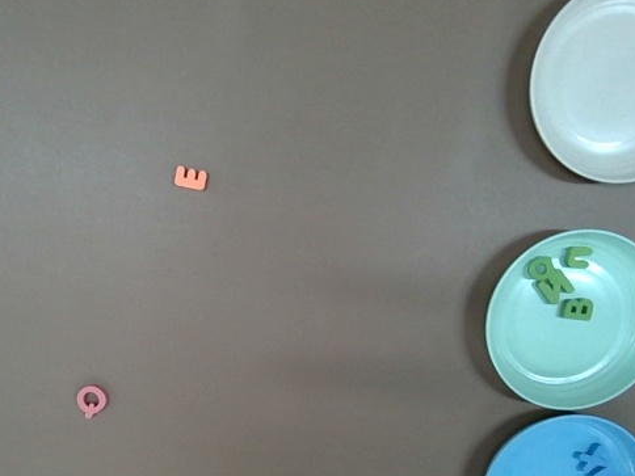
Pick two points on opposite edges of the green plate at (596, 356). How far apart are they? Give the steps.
Physical size ~ 20.0 cm
Edges: (572, 231), (572, 409)
Size in the image = 409 - 231 = 178 px
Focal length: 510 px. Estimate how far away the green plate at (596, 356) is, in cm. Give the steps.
Depth = focal length * physical size / size in the image = 510 * 20.0 / 178 = 57.3 cm
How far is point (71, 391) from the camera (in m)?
0.578
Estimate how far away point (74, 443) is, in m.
0.589
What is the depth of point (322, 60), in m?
0.519
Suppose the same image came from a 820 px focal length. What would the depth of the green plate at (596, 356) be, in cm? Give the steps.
Depth = focal length * physical size / size in the image = 820 * 20.0 / 178 = 92.1 cm
